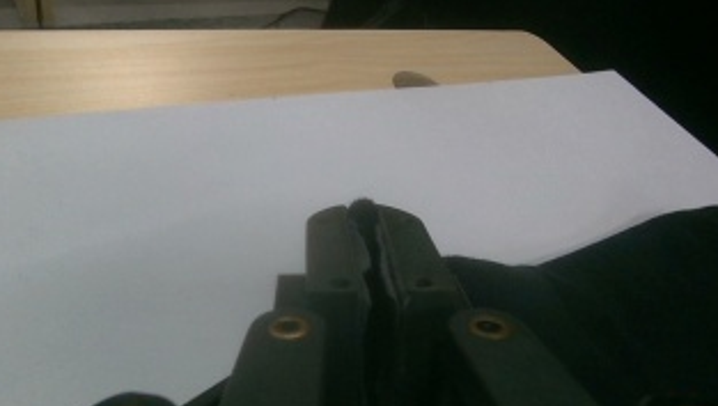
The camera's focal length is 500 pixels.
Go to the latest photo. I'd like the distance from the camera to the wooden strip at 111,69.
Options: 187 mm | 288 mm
288 mm
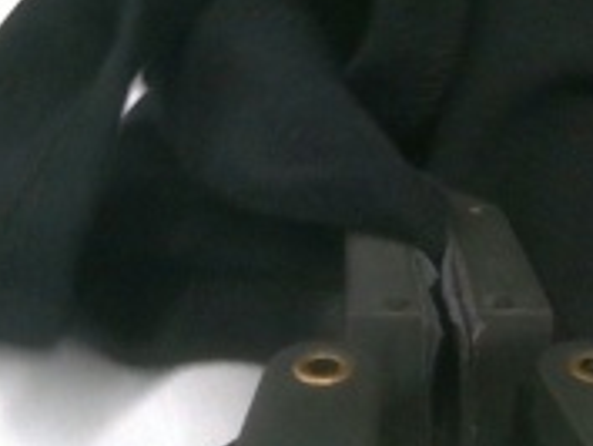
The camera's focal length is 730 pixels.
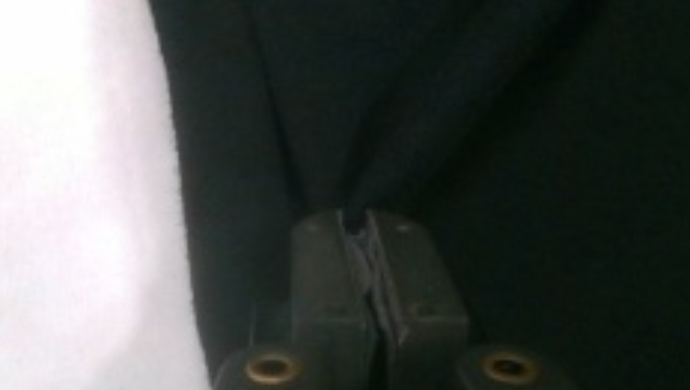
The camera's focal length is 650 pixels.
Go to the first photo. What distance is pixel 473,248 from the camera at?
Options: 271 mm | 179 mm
271 mm
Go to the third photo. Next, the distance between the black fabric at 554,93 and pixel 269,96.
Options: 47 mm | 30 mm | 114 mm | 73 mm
73 mm
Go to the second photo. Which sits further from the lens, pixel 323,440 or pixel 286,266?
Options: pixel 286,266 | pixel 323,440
pixel 286,266
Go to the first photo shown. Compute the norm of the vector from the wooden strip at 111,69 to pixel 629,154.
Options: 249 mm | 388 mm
388 mm
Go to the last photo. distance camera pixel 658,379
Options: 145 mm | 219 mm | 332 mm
145 mm
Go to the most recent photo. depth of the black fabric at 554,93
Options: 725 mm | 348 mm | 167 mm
167 mm
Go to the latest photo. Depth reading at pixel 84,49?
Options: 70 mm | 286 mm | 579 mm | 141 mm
141 mm
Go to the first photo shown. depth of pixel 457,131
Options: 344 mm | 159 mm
344 mm
